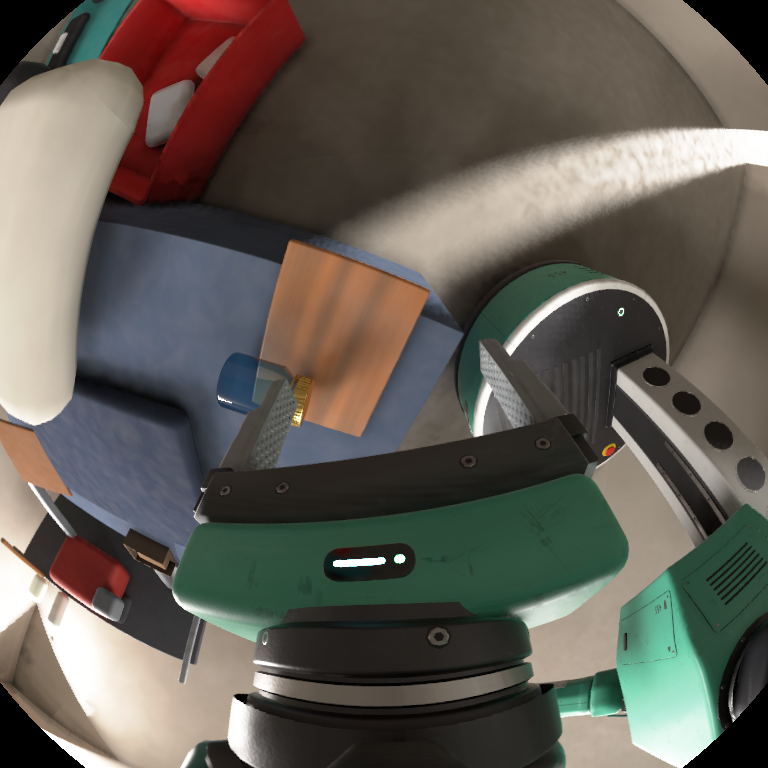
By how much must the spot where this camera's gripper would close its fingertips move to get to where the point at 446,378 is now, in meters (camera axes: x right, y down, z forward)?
(0.180, -0.010, 0.663)

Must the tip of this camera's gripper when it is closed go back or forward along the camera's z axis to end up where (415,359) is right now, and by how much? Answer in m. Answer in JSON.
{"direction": "forward", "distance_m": 0.184}

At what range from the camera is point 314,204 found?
57.8 cm

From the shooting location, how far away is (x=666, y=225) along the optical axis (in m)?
0.53

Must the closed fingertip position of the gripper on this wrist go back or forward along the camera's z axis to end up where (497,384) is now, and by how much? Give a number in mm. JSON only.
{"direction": "back", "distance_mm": 30}

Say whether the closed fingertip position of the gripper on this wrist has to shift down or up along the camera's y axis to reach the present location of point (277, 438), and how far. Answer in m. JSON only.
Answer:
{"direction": "down", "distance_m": 0.033}

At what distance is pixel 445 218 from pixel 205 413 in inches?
25.04

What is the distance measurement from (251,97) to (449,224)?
58.1cm

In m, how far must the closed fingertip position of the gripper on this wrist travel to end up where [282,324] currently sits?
0.20

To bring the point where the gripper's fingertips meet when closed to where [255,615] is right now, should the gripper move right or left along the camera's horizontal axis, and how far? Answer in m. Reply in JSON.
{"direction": "left", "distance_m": 0.027}

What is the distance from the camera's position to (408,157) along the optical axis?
523mm

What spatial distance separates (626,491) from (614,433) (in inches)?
22.71

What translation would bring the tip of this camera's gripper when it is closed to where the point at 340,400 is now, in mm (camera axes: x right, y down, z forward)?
(-55, 27, 204)

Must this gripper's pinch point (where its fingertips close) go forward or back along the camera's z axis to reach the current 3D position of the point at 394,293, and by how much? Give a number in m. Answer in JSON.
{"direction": "forward", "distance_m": 0.134}

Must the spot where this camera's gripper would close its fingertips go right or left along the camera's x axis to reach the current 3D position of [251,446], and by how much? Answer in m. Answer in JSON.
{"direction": "left", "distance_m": 0.056}

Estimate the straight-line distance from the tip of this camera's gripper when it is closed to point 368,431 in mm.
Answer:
253

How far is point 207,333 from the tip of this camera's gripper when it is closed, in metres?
0.28

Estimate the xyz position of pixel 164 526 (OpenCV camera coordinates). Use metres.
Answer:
(-0.540, 0.350, 0.518)

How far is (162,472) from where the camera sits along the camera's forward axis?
40.3cm

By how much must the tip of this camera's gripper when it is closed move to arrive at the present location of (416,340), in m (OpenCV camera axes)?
(0.038, -0.045, 0.171)
